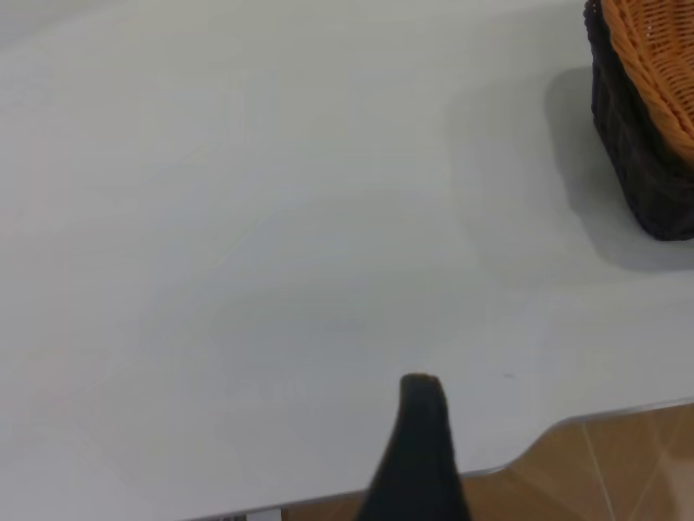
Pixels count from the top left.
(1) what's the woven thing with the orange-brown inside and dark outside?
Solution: it looks like a wicker basket, only partly in view.
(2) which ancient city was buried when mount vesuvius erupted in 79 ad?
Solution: pompeii
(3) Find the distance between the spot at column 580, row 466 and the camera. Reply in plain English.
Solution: About 133.5 centimetres from the camera.
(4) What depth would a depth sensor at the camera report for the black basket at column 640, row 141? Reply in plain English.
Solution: I'd say 45.0 centimetres.
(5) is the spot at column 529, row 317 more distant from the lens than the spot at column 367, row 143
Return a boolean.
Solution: False
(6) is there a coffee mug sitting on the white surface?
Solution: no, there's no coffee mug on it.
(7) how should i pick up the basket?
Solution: open the gripper, pinch the basket by its rim and lift slowly so it doesn't tip or slip.
